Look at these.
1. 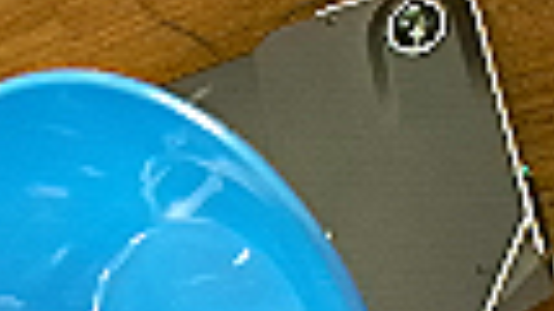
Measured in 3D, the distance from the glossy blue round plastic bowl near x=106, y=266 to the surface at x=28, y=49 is 883 mm.
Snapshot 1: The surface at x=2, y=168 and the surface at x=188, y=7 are 720 mm apart.
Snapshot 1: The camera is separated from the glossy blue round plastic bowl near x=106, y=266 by 179 mm.
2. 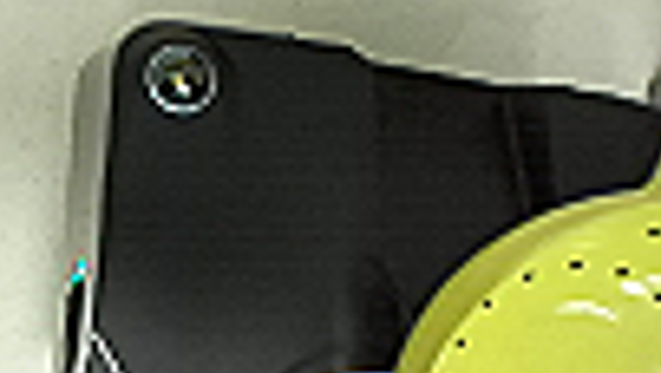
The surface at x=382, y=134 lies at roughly 568 mm from the camera.
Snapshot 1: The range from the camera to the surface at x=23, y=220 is 158 mm.
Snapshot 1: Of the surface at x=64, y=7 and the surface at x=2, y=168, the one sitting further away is the surface at x=64, y=7.
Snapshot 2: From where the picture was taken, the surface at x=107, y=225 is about 415 mm away.
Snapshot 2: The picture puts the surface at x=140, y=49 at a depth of 451 mm.
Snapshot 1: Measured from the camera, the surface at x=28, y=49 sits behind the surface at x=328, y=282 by 797 mm.
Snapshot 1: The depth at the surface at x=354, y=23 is 468 mm.
